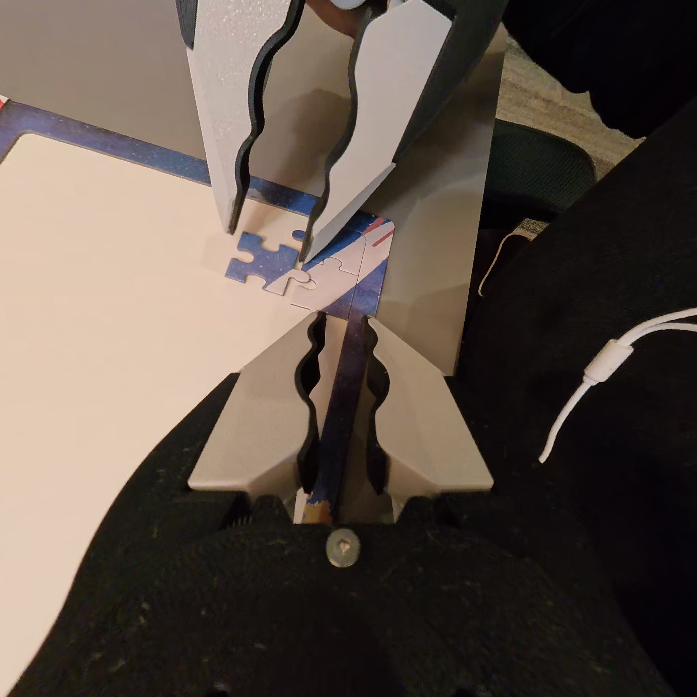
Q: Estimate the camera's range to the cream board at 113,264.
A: 14.4 centimetres, roughly.
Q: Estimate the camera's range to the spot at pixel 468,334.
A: 17.3 centimetres, roughly.
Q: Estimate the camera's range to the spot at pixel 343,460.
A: 14.1 centimetres, roughly.
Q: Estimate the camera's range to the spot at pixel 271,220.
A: 16.5 centimetres, roughly.
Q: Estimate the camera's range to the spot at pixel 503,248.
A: 28.6 centimetres, roughly.
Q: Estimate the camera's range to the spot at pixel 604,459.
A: 11.9 centimetres, roughly.
